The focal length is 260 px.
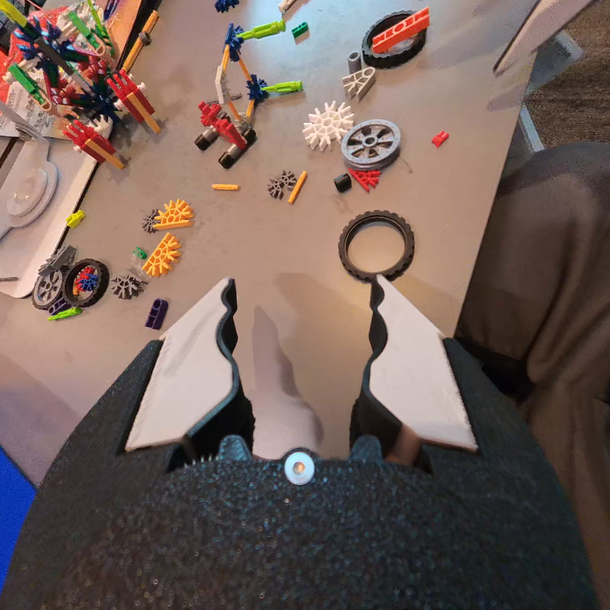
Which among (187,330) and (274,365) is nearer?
(187,330)

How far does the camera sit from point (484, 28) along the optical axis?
6.74 inches

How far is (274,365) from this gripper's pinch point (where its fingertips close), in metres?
0.058

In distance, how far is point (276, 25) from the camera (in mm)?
172

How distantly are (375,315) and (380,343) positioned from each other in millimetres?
13

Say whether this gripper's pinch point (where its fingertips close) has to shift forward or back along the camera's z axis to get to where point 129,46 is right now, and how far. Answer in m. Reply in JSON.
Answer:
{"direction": "forward", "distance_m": 0.169}

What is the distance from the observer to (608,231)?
182 millimetres

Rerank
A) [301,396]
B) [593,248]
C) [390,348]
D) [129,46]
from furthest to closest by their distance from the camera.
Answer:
[129,46]
[593,248]
[301,396]
[390,348]

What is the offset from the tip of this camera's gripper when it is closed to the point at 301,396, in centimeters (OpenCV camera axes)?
(-0.2, 7.0, 0.0)

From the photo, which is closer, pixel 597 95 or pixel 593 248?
pixel 593 248

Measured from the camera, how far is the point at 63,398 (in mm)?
211

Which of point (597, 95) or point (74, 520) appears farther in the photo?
point (597, 95)

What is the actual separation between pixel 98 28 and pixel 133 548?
1.546ft

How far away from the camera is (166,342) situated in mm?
88

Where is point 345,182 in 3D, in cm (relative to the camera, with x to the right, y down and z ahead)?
(2.7, -8.1, 16.9)

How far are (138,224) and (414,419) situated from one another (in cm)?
26.8

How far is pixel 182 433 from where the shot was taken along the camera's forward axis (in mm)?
61

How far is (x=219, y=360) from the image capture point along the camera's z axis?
8.1 centimetres

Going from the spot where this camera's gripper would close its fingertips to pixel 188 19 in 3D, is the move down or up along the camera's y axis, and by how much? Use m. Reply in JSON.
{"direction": "up", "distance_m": 0.310}

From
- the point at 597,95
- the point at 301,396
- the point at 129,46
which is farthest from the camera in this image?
the point at 597,95

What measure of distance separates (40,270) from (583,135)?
1.328 meters

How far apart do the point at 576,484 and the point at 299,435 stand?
159 mm

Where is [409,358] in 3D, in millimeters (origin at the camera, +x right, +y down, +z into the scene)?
(33, 17, 82)

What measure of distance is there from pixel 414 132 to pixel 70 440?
0.223 meters

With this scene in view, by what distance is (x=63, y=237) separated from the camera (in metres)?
0.268

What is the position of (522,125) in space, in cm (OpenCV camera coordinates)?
(66.2, -54.5, 77.8)

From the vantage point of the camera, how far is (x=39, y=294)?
0.247m
